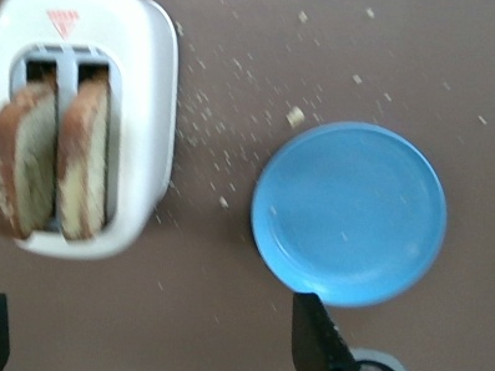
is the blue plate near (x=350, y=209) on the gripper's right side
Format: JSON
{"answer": true}

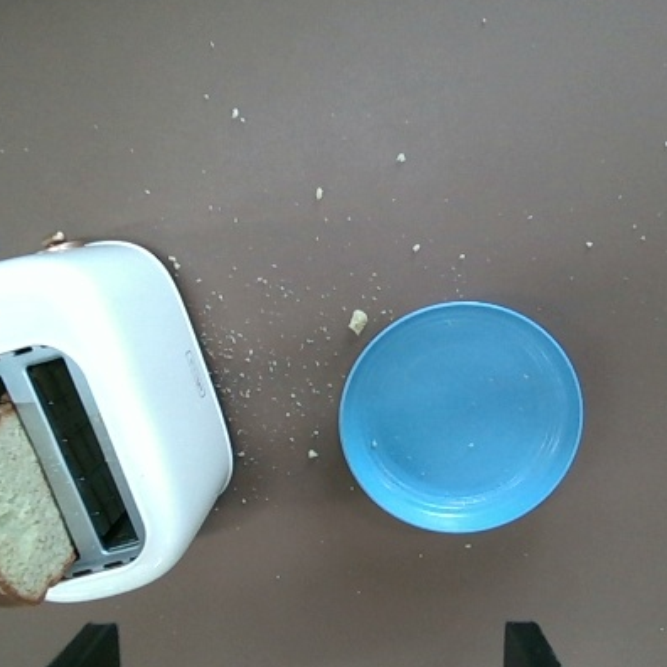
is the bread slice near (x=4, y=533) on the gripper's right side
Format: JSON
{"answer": false}

